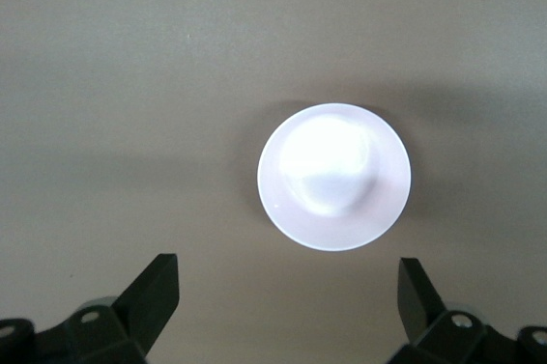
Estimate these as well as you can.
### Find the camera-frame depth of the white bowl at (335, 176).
32.8 centimeters

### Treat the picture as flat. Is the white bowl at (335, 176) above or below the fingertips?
above

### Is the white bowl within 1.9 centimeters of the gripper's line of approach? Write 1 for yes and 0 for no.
0

